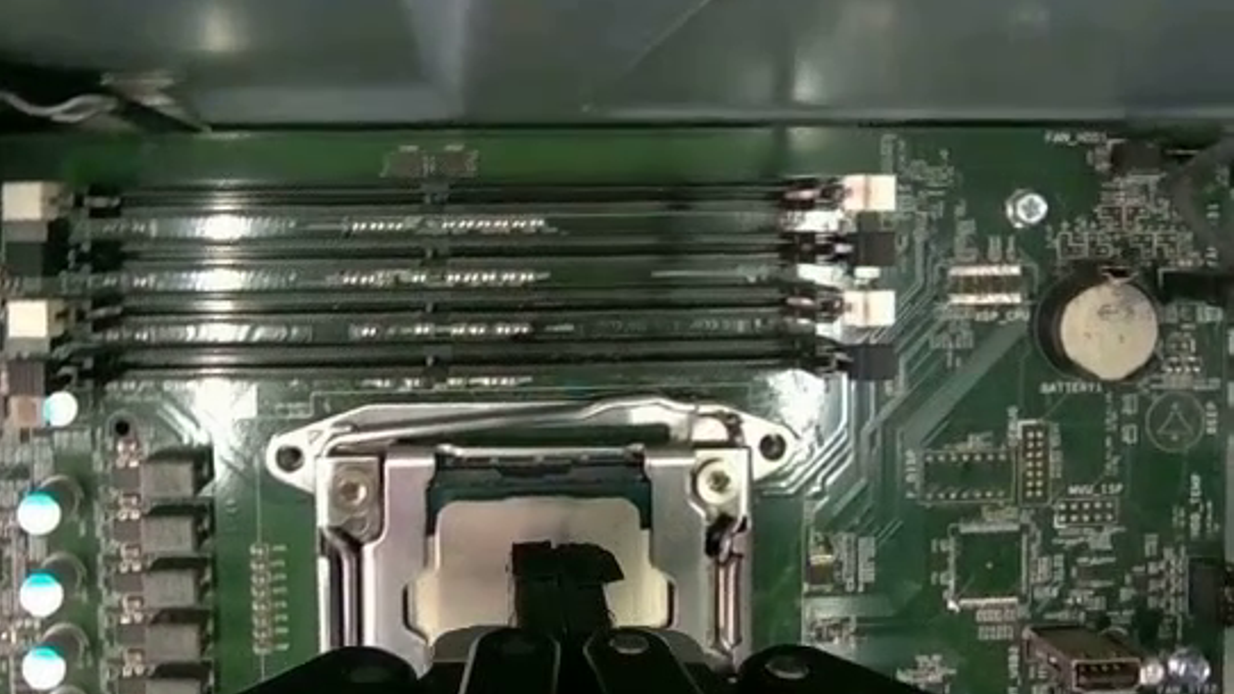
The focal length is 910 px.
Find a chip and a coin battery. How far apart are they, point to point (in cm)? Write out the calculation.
Chip: at (461, 581), depth ≈ 16.9 cm
Coin battery: at (1105, 326), depth ≈ 17.5 cm
Offset in the image plane ≈ 13.4 cm
Depth offset = 17.5 - 16.9 = 0.6 cm
Straight-line distance = √(offset in the image plane² + depth offset²) = √(13.4² + 0.6²) = 13.4 cm
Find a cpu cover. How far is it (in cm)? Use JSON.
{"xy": [349, 513], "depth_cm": 16.9}
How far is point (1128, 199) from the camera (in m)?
0.18
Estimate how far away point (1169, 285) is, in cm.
18.0
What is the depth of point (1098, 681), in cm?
17.0
